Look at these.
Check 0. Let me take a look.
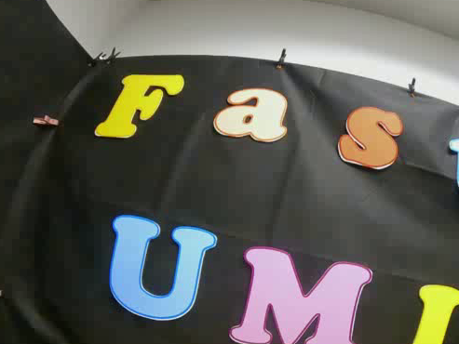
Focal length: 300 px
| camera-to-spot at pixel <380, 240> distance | 725 mm |
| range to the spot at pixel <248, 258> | 765 mm |
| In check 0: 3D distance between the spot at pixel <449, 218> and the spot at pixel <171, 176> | 846 mm |
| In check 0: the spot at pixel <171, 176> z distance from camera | 928 mm |
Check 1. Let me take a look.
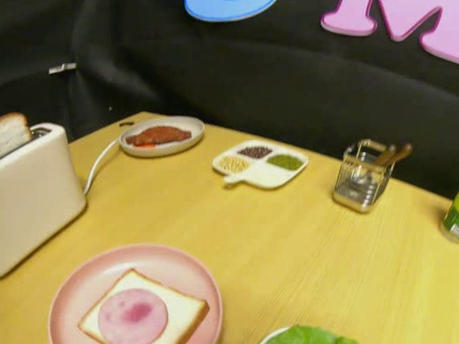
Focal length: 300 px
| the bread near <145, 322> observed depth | 265 mm |
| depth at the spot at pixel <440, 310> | 263 mm |
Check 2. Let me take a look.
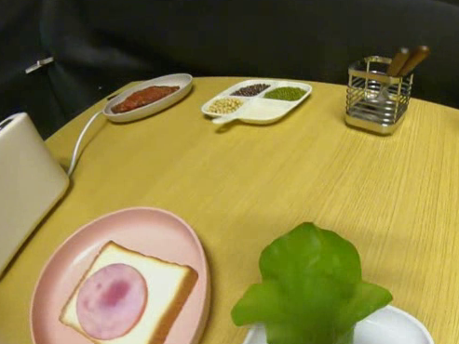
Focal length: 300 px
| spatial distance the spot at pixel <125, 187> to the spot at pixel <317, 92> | 364 mm |
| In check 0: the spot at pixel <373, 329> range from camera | 619 mm |
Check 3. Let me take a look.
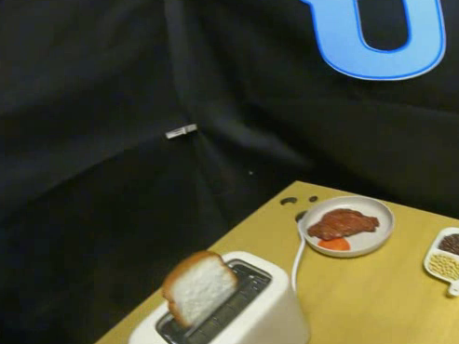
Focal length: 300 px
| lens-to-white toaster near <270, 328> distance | 299 mm |
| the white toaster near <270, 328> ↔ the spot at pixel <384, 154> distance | 537 mm |
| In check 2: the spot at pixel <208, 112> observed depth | 501 mm |
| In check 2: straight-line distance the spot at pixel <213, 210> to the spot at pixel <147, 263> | 103 mm |
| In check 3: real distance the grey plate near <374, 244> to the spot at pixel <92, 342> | 955 mm |
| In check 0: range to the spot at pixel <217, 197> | 869 mm |
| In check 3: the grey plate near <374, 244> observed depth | 505 mm |
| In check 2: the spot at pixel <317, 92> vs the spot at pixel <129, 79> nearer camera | the spot at pixel <317, 92> |
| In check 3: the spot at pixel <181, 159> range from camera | 997 mm |
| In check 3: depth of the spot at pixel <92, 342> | 814 mm |
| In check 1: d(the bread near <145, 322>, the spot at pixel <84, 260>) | 184 mm |
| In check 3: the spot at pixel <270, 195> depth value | 1034 mm |
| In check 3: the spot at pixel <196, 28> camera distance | 850 mm |
